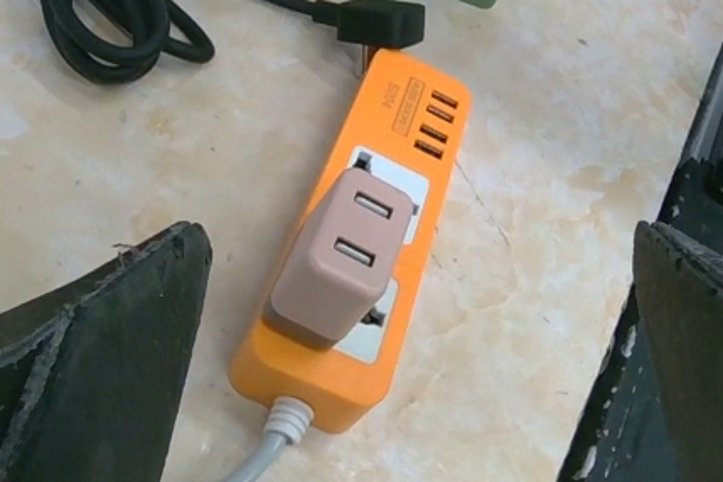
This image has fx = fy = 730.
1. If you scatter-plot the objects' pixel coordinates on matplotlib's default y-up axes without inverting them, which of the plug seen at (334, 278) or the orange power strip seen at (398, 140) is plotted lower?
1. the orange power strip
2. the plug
1
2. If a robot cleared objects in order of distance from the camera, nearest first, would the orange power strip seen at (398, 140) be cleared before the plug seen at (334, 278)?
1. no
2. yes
1
